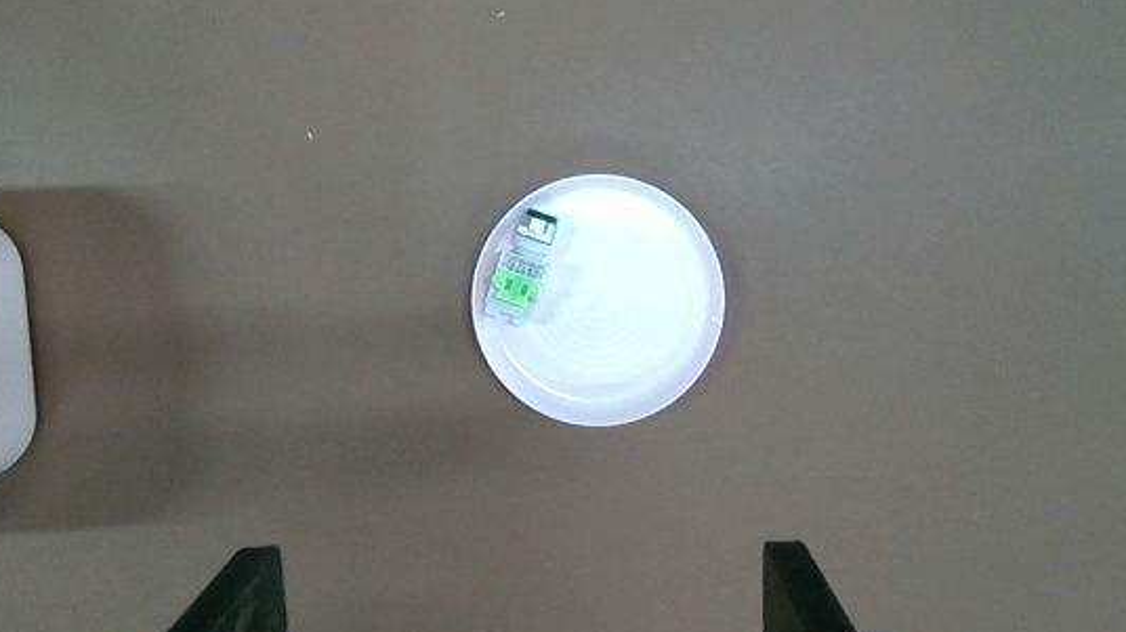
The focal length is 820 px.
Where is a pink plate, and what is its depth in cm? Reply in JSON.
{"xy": [616, 324], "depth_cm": 60.8}
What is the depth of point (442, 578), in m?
0.619
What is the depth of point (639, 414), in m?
0.602
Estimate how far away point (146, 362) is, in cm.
60.8
